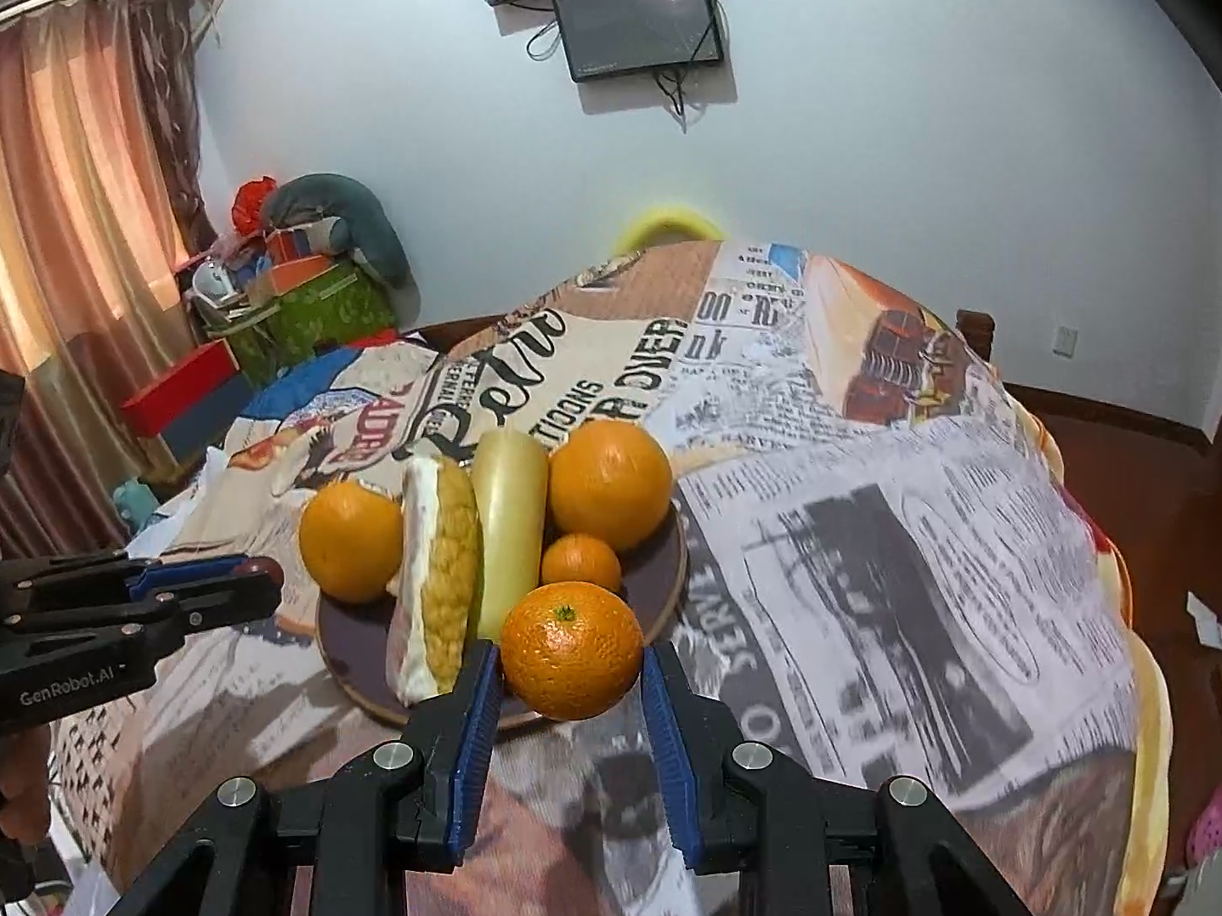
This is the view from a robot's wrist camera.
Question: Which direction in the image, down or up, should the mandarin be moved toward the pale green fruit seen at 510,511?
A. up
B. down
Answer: A

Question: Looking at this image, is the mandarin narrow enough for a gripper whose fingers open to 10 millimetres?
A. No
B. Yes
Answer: A

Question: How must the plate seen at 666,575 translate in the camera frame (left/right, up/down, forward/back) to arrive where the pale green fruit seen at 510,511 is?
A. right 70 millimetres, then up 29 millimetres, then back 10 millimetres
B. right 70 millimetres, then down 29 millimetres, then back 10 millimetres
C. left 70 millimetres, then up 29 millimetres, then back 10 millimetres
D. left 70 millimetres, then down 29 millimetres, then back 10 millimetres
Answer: C

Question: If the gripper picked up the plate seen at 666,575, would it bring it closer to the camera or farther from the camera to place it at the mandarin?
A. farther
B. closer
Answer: B

